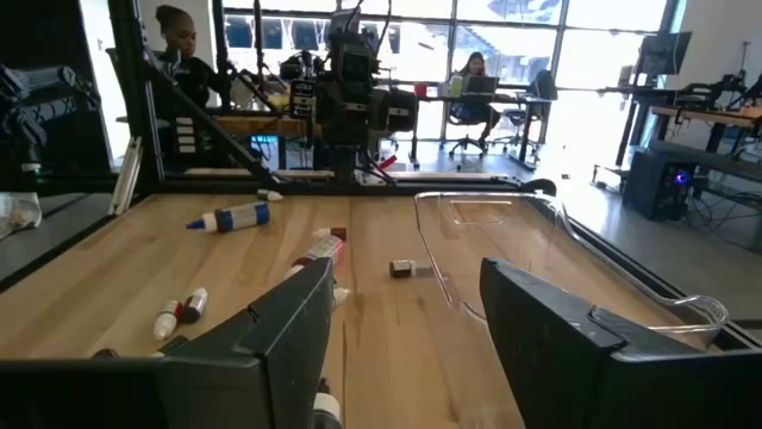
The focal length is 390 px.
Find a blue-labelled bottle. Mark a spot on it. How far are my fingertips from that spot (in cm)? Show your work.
Where the fingertips would meet: at (417, 280), depth ≈ 10.9 cm
Blue-labelled bottle: at (247, 215), depth ≈ 58.8 cm
Ahead = object depth − fingertip depth = 58.8 − 10.9 = 47.9 cm
Right of the fingertips ≈ -21.2 cm
Down from the fingertips ≈ -1.7 cm
Total distance = √(ahead² + right² + down²) = √(47.9² + (-21.2)² + (-1.7)²) = 52.4 cm
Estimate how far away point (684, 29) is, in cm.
368.8
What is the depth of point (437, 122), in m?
4.61
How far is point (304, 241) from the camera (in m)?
0.56
